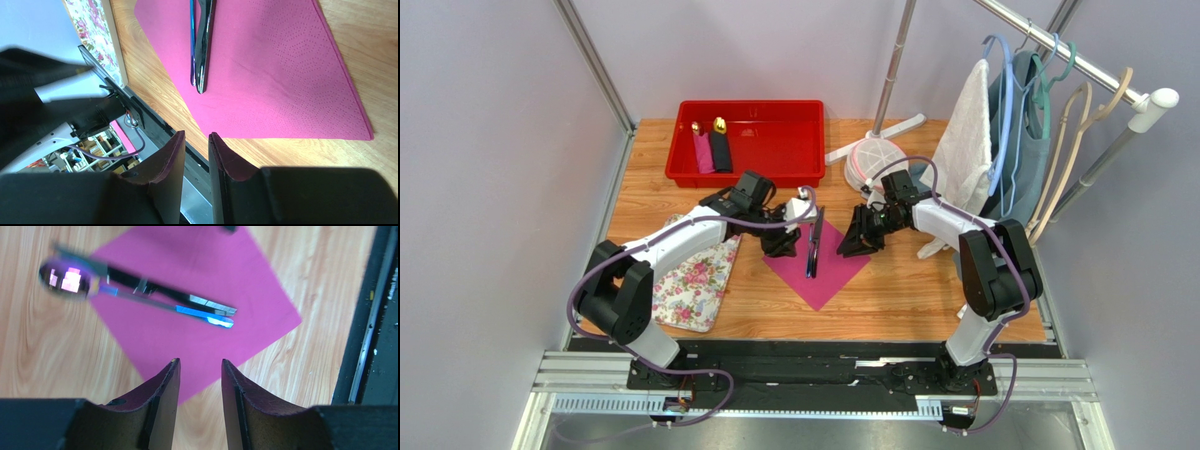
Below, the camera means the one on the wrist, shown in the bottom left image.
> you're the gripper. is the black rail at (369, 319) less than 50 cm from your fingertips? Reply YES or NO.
YES
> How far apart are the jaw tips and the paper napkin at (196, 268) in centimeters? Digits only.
13.5
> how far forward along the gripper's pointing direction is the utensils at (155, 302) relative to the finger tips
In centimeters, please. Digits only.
10.2
